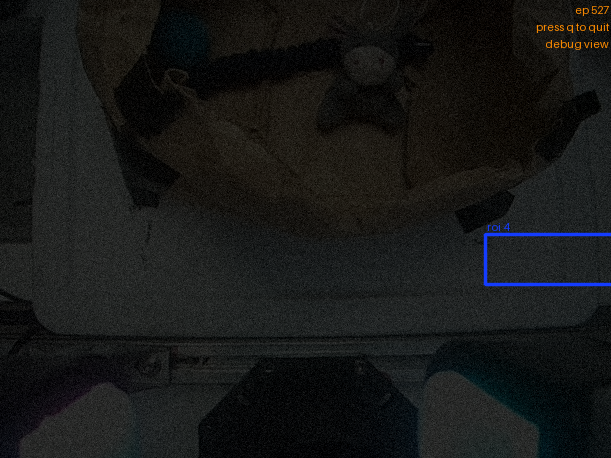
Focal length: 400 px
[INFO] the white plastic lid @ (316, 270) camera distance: 28.5 cm.
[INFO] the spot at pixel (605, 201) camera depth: 31.3 cm.
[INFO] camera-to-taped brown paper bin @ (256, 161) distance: 16.2 cm.
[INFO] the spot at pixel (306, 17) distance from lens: 29.4 cm.
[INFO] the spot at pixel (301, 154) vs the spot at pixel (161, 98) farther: The spot at pixel (301, 154).
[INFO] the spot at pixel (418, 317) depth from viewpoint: 28.9 cm.
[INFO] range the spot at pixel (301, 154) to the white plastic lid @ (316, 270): 8.3 cm.
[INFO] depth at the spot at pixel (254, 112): 28.4 cm.
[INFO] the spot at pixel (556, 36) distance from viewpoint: 19.7 cm.
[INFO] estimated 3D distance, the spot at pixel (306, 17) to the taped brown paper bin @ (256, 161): 18.5 cm.
